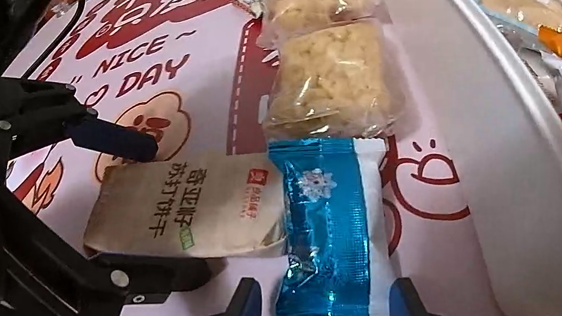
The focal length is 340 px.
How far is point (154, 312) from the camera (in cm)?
14.1
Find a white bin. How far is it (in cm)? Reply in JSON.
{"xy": [560, 260], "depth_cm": 6.2}
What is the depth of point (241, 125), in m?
0.195
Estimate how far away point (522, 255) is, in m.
0.086
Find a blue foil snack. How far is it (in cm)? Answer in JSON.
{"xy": [337, 275], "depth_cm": 12.1}
